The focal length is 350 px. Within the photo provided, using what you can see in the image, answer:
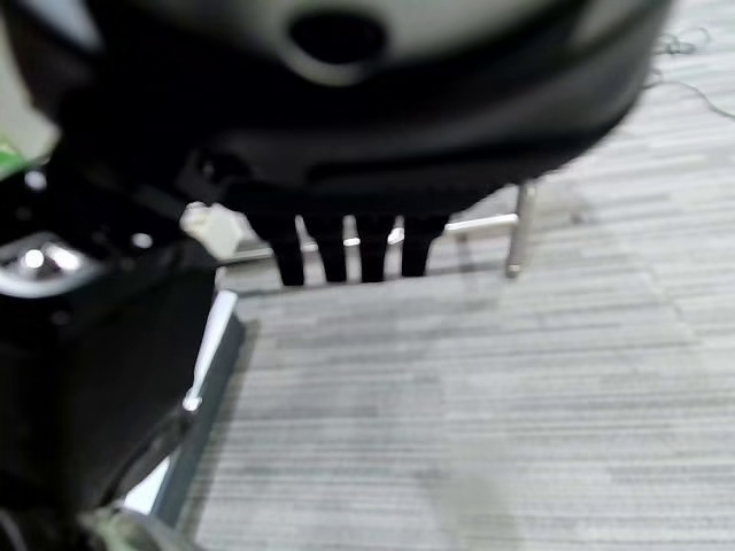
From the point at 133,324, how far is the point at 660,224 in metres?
0.95

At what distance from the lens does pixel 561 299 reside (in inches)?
27.36

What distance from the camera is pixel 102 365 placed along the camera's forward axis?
0.06 metres

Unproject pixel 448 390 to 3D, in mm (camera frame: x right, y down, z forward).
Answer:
(153, 192, 645)

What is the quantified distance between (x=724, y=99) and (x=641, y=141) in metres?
0.26

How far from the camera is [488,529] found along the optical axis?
0.49 m

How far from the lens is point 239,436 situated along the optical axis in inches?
28.37

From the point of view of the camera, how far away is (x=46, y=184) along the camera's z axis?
0.06 metres

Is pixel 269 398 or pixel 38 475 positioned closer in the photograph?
pixel 38 475

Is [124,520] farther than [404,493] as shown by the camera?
No

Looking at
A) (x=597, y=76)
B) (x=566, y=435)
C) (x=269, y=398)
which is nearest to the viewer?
(x=597, y=76)

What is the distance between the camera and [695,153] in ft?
2.69

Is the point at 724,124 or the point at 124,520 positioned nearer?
the point at 124,520

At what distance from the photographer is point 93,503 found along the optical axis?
7.7 cm

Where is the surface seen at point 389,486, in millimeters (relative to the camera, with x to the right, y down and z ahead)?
(39, 325, 567)

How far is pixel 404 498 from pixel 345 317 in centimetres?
40.6

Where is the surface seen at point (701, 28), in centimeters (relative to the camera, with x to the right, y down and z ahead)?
(107.4, -83.4, 106.9)

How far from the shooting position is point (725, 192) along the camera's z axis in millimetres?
727

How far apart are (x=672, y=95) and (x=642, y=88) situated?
1.31m

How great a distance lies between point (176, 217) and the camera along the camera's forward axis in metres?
0.07

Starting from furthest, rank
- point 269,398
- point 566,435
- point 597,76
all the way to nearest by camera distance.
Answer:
point 269,398 → point 566,435 → point 597,76

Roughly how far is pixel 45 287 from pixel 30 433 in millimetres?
28

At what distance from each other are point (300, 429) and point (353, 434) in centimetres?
11.4
